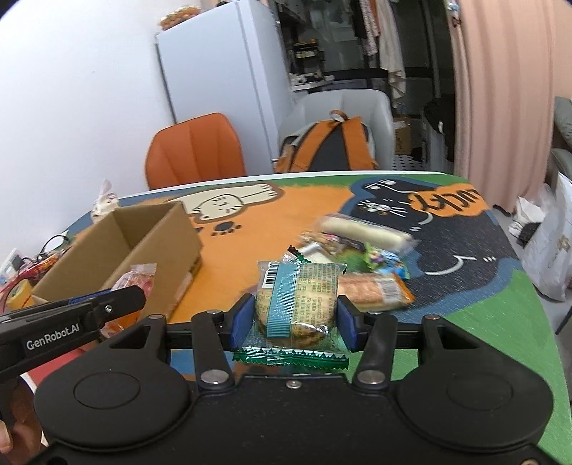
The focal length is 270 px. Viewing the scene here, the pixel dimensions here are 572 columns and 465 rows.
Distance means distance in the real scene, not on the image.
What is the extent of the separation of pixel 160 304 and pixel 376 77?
3366 mm

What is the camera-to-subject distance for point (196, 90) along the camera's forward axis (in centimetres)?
111.6

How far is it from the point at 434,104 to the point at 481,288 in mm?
1715

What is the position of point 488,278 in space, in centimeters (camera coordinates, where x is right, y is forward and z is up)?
(23.0, 25.1, -5.0)

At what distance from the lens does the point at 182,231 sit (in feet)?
1.050

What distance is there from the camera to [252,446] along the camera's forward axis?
1.44 inches

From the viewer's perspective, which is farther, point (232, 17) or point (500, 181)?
point (500, 181)

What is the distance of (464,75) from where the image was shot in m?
1.066

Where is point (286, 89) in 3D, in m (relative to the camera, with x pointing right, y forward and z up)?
(-0.041, 1.381, 0.845)

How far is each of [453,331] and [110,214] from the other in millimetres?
453

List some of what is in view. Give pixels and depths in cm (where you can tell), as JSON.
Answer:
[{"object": "box", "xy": [143, 247], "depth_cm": 25.3}, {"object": "teal band", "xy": [282, 301]}, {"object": "colourful cat-print mat", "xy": [286, 214], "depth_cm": 46.0}]

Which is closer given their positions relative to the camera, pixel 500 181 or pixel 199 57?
pixel 199 57

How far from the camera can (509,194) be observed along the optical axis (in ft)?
4.560

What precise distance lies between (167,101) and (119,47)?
0.435m

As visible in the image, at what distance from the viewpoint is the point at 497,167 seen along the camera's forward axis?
51.99 inches

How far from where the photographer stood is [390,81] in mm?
2153

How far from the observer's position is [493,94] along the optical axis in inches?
42.32

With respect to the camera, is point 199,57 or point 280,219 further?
point 199,57
